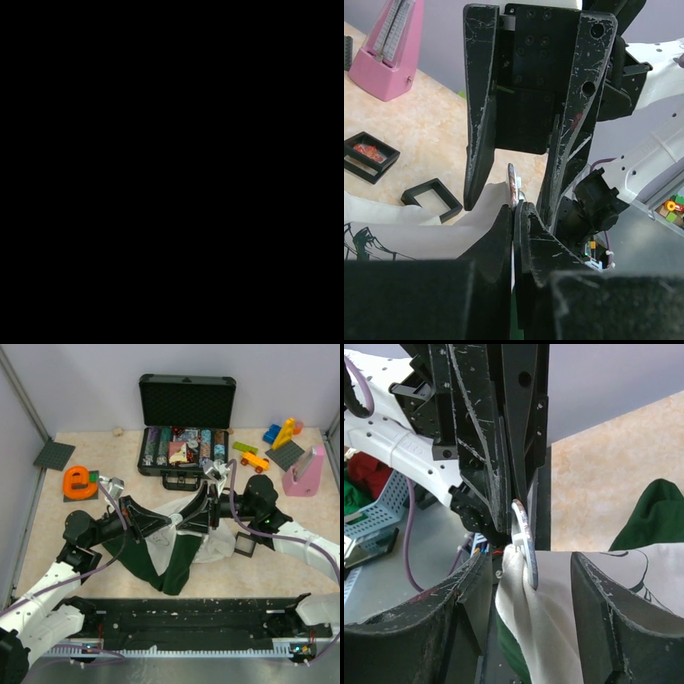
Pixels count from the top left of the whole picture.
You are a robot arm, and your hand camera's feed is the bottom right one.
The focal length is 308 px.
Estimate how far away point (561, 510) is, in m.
0.556
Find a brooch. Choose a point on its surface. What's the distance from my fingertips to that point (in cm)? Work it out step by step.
Where the fingertips would meet: at (529, 558), depth ≈ 14.9 cm
Brooch: at (524, 537), depth ≈ 13.9 cm
Ahead = object depth − fingertip depth = 13.9 − 14.9 = -1.0 cm
Right of the fingertips ≈ -0.2 cm
Down from the fingertips ≈ -1.1 cm
Straight-line distance = √(ahead² + right² + down²) = √((-1.0)² + (-0.2)² + (-1.1)²) = 1.5 cm
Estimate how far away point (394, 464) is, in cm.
46.4
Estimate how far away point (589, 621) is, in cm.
10.0
